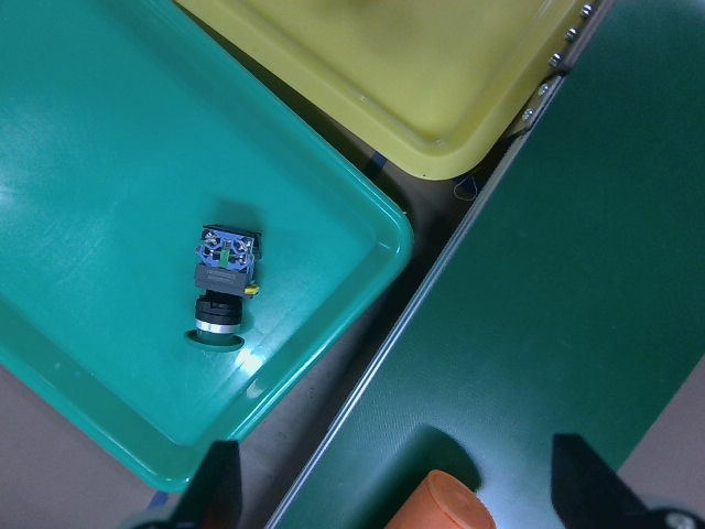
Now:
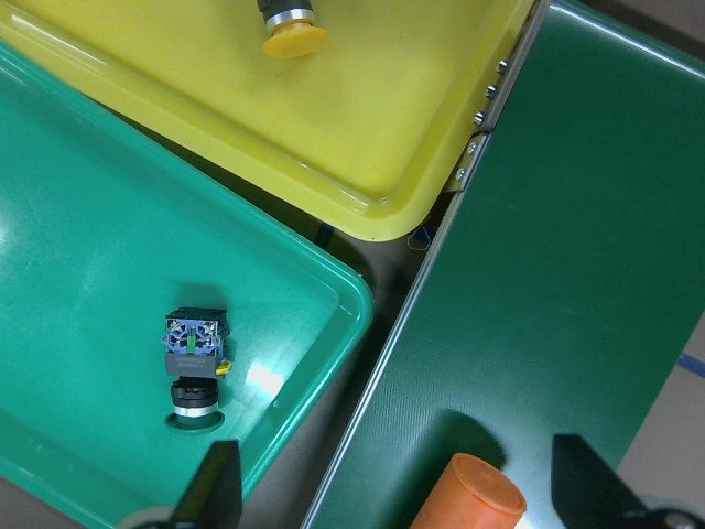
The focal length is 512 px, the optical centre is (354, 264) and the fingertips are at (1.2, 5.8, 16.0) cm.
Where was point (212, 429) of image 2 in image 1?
[231, 349]
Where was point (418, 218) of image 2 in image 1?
[470, 163]
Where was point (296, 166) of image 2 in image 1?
[355, 95]
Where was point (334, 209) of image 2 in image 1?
[388, 139]
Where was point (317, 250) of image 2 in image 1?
[367, 182]
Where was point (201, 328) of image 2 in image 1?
[236, 244]
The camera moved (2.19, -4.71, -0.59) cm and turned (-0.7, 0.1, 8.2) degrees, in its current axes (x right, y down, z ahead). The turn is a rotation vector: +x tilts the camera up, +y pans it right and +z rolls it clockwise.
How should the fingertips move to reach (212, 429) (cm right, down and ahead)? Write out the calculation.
In image 1: (231, 349)
Lens distortion: small
Without the rotation = (231, 349) rotated by (0.7, -0.1, -8.2) degrees = (243, 359)
Disparity in y = 359 - 429 = -70 px
Pixels from centre = 359 - 264 = 95 px
Depth = (focal length × move down - pixels from centre × move ahead) / disparity = (512 × (-4.71) - 95 × (-0.59)) / (-70) = (-2411.52 - (-56.05)) / (-70) = -2355.47 / (-70) = 33.6 cm
Right of the camera = (x - centre x) × depth / focal length = (212 - 354) × 33.6 / 512 = -9.3 cm
Down from the camera = (y - centre y) × depth / focal length = (429 - 264) × 33.6 / 512 = 10.8 cm
Offset = (right, down, depth) - fingertips = (-9.3, 10.8, 33.6) - (1.2, 5.8, 16.0) = (-10.5, 5.0, 17.6) cm
Is that point where the fingertips would close? no
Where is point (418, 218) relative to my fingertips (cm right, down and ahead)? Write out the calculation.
In image 1: (470, 163)
Lens distortion: small
Without the rotation = (470, 163) rotated by (0.7, -0.1, -8.2) degrees = (453, 141)
Disparity in y = 141 - 218 = -77 px
Pixels from centre = 141 - 264 = -123 px
Depth = (focal length × move down - pixels from centre × move ahead) / disparity = (512 × (-4.71) - (-123) × (-0.59)) / (-77) = (-2411.52 - 72.57) / (-77) = -2484.09 / (-77) = 32.3 cm
Right of the camera = (x - centre x) × depth / focal length = (418 - 354) × 32.3 / 512 = 4.0 cm
Down from the camera = (y - centre y) × depth / focal length = (218 - 264) × 32.3 / 512 = -2.9 cm
Offset = (right, down, depth) - fingertips = (4.0, -2.9, 32.3) - (1.2, 5.8, 16.0) = (2.8, -8.7, 16.3) cm
Is that point where the fingertips would close? no
